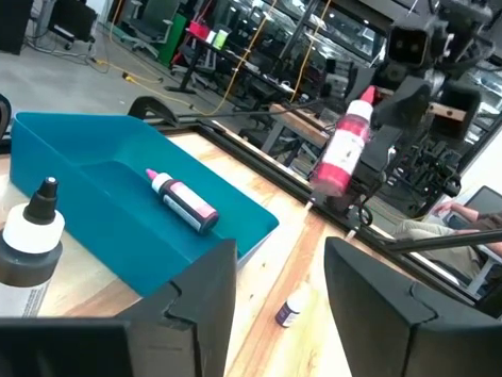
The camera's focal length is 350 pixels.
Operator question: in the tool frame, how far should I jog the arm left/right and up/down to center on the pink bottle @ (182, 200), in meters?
Move 0.10 m to the left and 0.10 m down.

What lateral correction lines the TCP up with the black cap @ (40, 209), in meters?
0.12 m to the left.

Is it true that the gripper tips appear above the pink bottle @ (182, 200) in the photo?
No.

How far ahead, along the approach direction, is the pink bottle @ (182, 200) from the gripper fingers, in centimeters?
31 cm from the fingertips.

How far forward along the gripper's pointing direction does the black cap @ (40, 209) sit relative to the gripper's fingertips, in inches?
Approximately 3 in.

